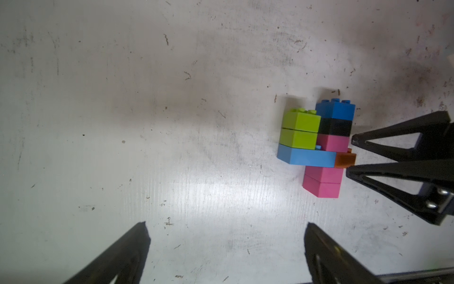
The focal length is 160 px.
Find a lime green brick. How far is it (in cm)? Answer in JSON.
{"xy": [301, 119], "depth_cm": 19.0}
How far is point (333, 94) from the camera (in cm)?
22.4
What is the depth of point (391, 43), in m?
0.229
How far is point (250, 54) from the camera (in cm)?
19.7
